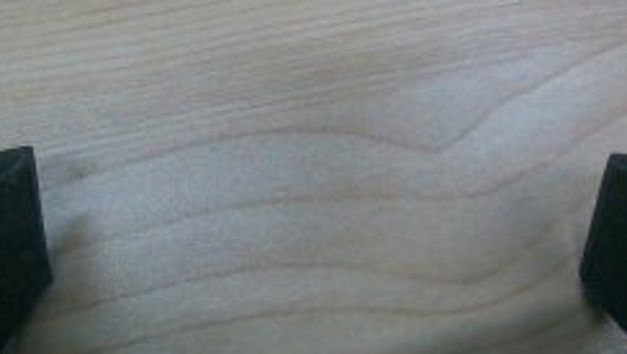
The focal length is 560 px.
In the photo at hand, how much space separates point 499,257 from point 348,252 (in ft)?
0.09

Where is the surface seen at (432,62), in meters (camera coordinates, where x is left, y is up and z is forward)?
(-0.024, 0.024, 0.116)

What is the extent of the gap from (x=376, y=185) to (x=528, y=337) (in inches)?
1.41

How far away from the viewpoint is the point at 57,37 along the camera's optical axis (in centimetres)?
11.1

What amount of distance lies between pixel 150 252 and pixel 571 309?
7.3 cm

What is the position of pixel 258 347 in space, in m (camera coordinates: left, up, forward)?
(0.009, -0.028, 0.094)

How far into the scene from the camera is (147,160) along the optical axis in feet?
0.34

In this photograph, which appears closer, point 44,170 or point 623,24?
point 44,170

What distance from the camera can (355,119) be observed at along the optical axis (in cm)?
11.0

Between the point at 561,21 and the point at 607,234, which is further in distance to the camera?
the point at 561,21

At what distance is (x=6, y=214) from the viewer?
7.2 centimetres

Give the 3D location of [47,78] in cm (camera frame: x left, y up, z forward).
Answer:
(5.4, 2.0, 10.8)

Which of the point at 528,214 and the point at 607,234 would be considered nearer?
the point at 607,234

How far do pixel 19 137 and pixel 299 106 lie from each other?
5.5 cm

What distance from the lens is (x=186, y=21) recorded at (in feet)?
0.38

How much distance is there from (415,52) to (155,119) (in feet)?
0.18

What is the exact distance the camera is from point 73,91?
107 millimetres

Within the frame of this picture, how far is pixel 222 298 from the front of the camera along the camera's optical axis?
0.10 meters

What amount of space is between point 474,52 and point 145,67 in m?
0.07

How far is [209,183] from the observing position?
4.05 inches

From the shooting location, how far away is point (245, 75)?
0.11 m
